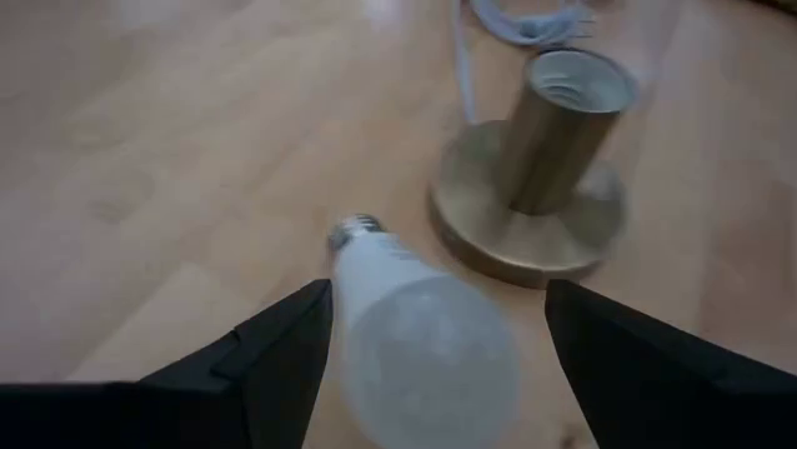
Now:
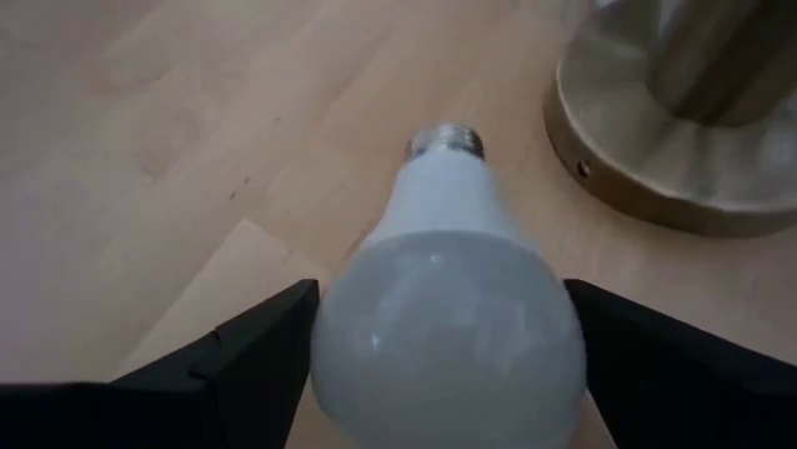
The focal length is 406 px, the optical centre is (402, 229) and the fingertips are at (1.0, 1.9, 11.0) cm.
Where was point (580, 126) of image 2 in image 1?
[449, 215]
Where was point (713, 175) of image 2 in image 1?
[535, 248]
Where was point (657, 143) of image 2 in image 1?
[500, 226]
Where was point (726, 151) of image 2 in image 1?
[542, 231]
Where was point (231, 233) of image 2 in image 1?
[175, 272]
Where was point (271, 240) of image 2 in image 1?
[207, 280]
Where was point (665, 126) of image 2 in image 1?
[504, 215]
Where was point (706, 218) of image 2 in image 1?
[532, 276]
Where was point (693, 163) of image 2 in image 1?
[523, 240]
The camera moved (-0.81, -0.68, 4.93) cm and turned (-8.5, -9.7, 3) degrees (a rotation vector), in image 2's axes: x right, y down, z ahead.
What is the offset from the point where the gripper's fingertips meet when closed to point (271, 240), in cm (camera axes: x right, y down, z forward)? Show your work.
In image 1: (207, 280)
Lens distortion: small, but the point shifts too little to triangulate reliably
Depth by eye: about 14.0 cm
Right of the camera = (x - centre x) * depth / focal length = (271 - 402) * 14.0 / 406 = -4.5 cm
Down from the camera = (y - centre y) * depth / focal length = (240 - 229) * 14.0 / 406 = 0.4 cm
Offset = (right, down, depth) - fingertips = (-4.5, 0.4, 14.0) - (1.0, 1.9, 11.0) = (-5.5, -1.5, 3.0) cm
Would closing now pinch that exact spot? no
